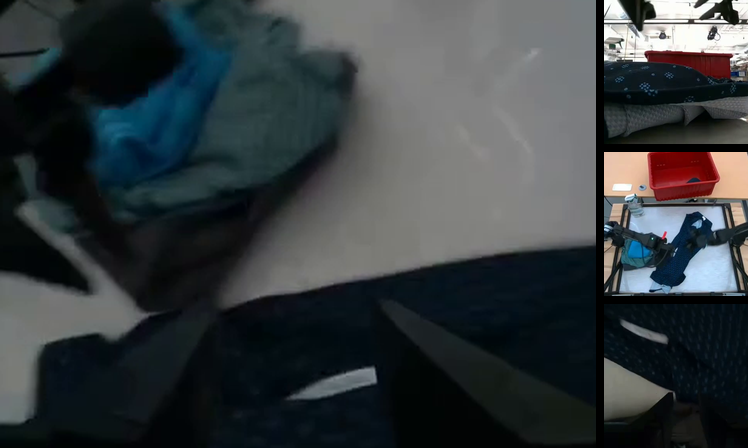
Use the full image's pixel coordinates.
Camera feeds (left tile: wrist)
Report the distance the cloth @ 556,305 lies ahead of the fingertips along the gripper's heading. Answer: 149 mm.
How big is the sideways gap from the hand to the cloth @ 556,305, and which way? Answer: 160 mm right.
